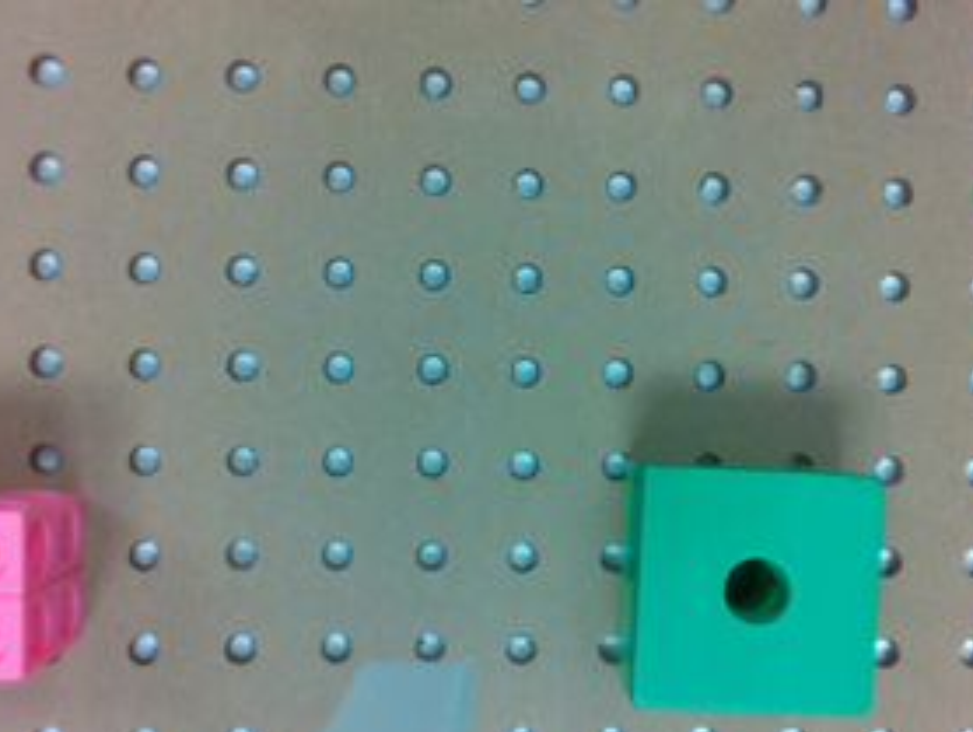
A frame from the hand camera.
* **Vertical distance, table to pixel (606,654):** 0 centimeters.
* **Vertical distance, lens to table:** 29 centimeters.
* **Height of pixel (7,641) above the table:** 4 centimeters.
